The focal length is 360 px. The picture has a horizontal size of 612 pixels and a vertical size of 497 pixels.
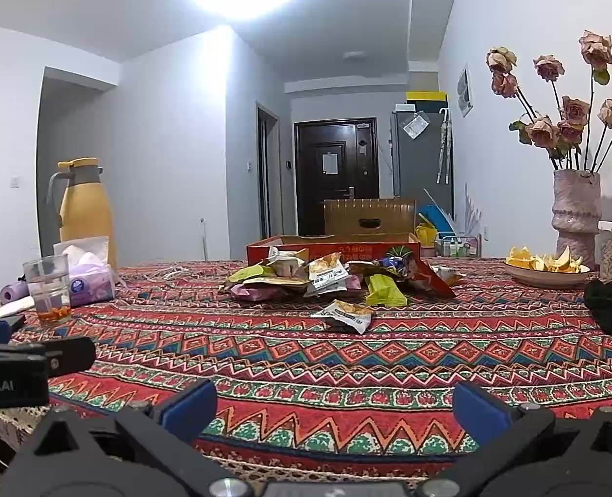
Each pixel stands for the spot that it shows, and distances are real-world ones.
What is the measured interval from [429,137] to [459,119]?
0.534 meters

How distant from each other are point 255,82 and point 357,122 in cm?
173.1

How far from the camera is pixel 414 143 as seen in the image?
3.138m

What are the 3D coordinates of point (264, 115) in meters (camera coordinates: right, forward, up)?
(-0.507, 4.070, 1.582)

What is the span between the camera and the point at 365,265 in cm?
58.4

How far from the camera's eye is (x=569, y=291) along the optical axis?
48.4cm

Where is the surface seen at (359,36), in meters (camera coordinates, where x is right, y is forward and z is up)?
(0.502, 3.337, 2.279)

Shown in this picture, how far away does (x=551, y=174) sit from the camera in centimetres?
103.6

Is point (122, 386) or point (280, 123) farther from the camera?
point (280, 123)

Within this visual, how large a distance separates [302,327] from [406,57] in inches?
161.14

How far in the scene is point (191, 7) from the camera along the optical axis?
8.237ft

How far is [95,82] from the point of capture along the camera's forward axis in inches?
119.27

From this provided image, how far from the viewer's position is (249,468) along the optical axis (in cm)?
18.4

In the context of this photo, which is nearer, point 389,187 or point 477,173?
point 477,173

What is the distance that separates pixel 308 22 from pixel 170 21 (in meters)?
1.298

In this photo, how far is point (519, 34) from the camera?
1.107m

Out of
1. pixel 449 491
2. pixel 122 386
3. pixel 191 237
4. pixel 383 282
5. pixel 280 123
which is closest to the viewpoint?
pixel 449 491

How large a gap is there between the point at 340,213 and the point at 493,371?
1.308 metres

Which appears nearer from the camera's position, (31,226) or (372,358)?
(372,358)

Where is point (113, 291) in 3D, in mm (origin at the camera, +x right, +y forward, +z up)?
(-369, 615, -71)

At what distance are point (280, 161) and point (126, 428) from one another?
4.766 meters

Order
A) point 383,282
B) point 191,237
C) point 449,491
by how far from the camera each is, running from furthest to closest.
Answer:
1. point 191,237
2. point 383,282
3. point 449,491

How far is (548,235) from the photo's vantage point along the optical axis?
107.4 centimetres
